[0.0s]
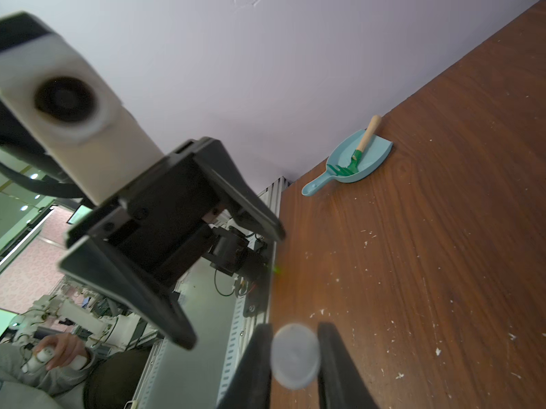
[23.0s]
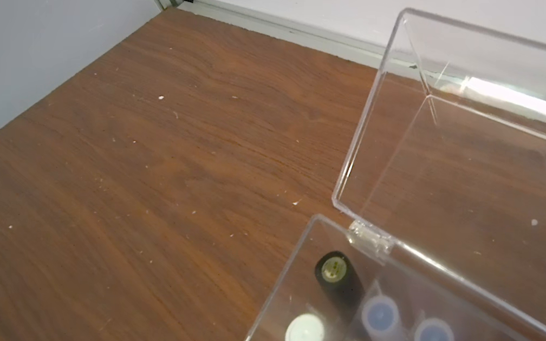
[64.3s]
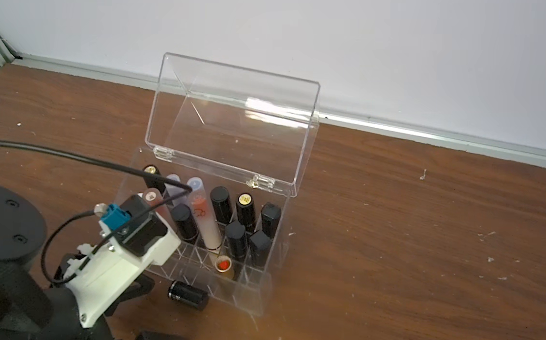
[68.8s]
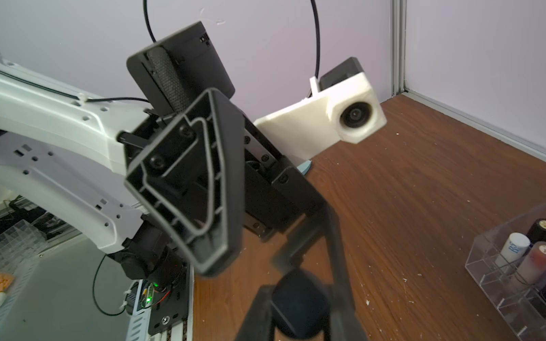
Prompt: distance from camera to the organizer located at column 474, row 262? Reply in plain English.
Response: That's 12.8 in.

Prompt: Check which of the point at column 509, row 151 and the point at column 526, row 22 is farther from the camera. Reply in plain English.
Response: The point at column 509, row 151 is more distant.

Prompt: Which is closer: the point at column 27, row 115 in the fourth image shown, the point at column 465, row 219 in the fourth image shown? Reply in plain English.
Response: It's the point at column 27, row 115 in the fourth image shown.

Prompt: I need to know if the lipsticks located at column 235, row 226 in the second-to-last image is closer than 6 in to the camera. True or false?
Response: False.

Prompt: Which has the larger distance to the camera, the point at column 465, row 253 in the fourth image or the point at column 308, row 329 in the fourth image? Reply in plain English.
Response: The point at column 465, row 253 in the fourth image is further away.

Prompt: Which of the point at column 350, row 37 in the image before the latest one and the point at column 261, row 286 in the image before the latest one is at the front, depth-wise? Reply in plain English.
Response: It looks like the point at column 261, row 286 in the image before the latest one is nearer.

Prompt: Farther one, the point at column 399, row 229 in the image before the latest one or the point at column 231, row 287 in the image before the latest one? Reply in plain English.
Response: That would be the point at column 399, row 229 in the image before the latest one.

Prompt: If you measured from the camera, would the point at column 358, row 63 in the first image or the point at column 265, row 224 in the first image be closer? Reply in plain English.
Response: The point at column 265, row 224 in the first image is nearer the lens.

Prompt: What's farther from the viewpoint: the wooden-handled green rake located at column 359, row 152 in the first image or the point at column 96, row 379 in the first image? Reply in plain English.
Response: The point at column 96, row 379 in the first image is further.

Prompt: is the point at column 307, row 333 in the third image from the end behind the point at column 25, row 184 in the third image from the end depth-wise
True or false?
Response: False.

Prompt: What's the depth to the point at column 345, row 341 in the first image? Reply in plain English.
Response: Looks like 12.6 in.

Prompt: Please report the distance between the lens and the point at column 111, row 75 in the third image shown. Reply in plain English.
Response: The depth is 25.0 in.

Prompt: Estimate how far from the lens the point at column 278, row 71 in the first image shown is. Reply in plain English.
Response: Around 20.8 in.

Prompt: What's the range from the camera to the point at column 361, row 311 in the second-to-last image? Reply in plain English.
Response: 13.6 in, roughly.

